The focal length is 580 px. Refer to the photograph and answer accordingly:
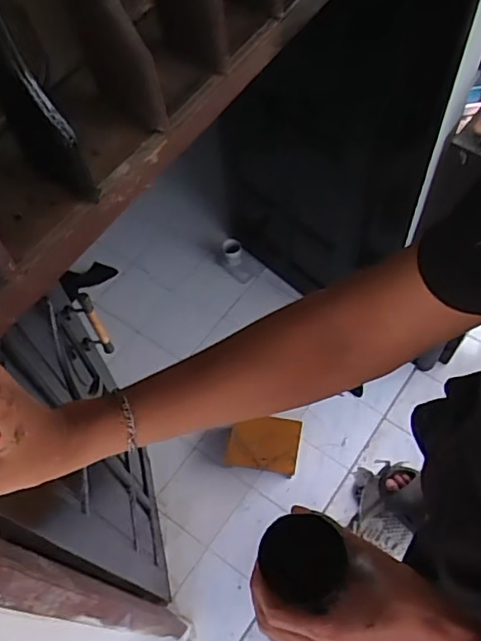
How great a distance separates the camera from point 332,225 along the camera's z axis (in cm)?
246.4

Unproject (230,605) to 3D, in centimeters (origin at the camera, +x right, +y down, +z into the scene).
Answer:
(-3.7, 107.0, 215.1)

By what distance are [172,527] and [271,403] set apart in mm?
1925

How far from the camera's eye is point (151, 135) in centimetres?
56.7

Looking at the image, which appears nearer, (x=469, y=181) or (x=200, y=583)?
(x=469, y=181)

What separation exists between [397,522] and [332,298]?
1.078 meters

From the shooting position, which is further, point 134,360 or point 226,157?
point 134,360

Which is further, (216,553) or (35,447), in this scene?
(216,553)

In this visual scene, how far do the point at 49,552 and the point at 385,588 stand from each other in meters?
0.880

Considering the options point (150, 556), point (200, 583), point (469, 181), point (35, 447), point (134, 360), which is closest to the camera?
point (35, 447)

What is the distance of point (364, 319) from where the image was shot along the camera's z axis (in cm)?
40.0

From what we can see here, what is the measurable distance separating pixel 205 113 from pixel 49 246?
0.213m

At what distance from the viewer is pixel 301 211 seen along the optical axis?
2393 mm

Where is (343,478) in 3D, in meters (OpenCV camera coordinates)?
(0.411, 0.631, 2.288)

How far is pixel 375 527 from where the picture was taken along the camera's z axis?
1.340 m

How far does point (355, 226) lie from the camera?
2.463 meters

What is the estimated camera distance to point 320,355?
1.383 ft

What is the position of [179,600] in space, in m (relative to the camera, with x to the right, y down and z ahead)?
(-0.226, 1.039, 2.123)

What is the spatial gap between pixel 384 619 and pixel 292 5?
59.3cm

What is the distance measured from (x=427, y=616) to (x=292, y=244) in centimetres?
221.8

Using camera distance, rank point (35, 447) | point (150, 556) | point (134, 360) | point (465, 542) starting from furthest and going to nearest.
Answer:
point (134, 360)
point (150, 556)
point (465, 542)
point (35, 447)

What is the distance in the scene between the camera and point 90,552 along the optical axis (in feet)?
5.825

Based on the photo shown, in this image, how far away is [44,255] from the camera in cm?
50.6
